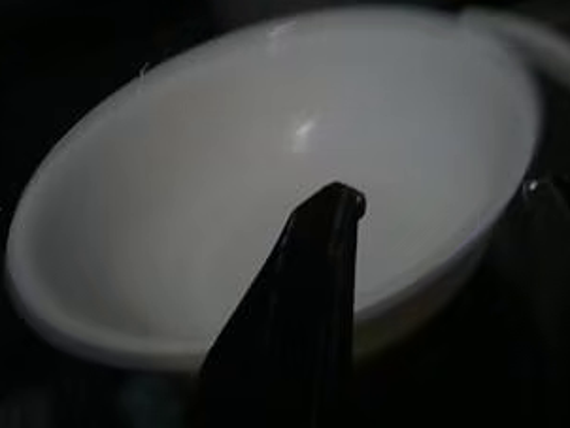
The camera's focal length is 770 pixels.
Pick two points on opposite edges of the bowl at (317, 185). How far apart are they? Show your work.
Physical span ~ 14.3 cm
Edge pixels: (18, 209), (526, 169)
Span in pixels = sqrt((526 - 18)**2 + (209 - 169)**2) = 510 px
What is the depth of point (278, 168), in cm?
27.4
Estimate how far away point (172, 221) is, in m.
0.252
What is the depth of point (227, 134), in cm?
27.7
